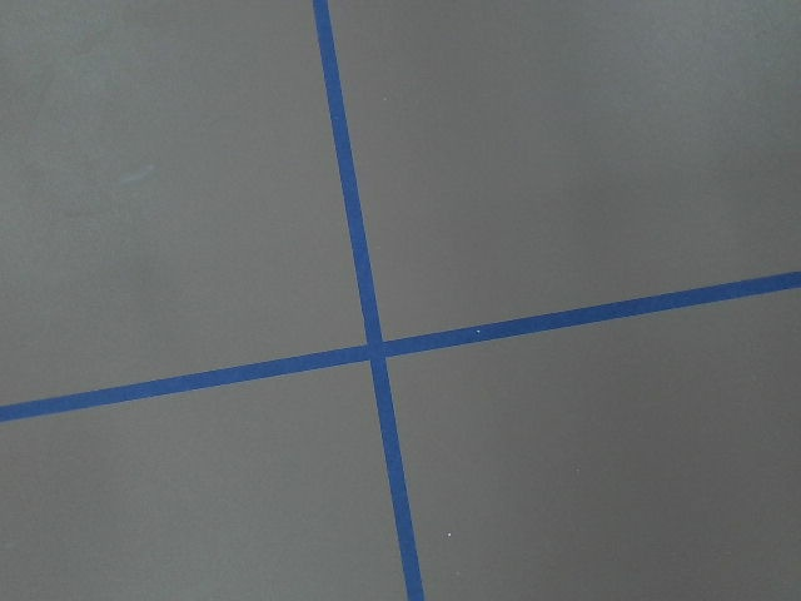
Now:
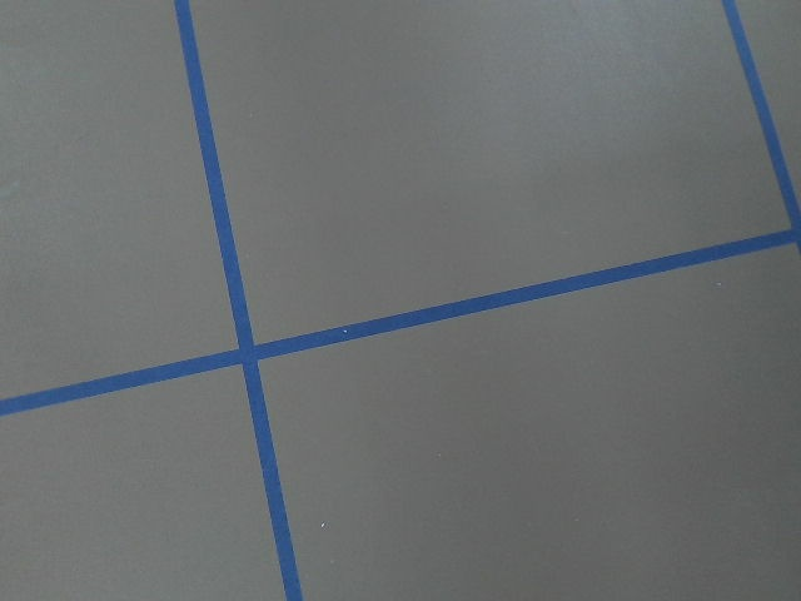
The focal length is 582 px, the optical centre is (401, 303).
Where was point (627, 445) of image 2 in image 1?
[793, 473]
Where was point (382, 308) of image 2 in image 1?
[519, 308]
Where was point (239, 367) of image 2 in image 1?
[367, 364]
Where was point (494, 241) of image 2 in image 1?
[647, 238]
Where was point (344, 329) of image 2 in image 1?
[478, 329]
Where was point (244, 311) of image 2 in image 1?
[373, 305]
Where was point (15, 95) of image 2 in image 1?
[150, 78]
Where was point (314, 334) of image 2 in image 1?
[446, 333]
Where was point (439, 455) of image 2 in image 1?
[577, 470]
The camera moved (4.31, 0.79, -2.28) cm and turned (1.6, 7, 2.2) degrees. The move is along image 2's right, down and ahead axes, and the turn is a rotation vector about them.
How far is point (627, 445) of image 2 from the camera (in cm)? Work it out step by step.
Same point in image 1: (793, 473)
Lens distortion: small
Without the rotation = (793, 473) rotated by (-1.6, -7, -2.2) degrees = (706, 465)
Parallax in x = 706 - 627 = 79 px
Pixels from centre = 706 - 401 = 305 px
Depth = (focal length · move right - pixels from centre · move ahead) / parallax = (582 · 4.31 - 305 · (-2.28)) / 79 = (2508.42 - (-695.4)) / 79 = 3203.82 / 79 = 40.6 cm
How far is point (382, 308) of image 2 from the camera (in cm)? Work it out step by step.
Same point in image 1: (519, 308)
Lens distortion: small
Without the rotation = (519, 308) rotated by (-1.6, -7, -2.2) degrees = (447, 321)
Parallax in x = 447 - 382 = 65 px
Pixels from centre = 447 - 401 = 46 px
Depth = (focal length · move right - pixels from centre · move ahead) / parallax = (582 · 4.31 - 46 · (-2.28)) / 65 = (2508.42 - (-104.88)) / 65 = 2613.3 / 65 = 40.2 cm
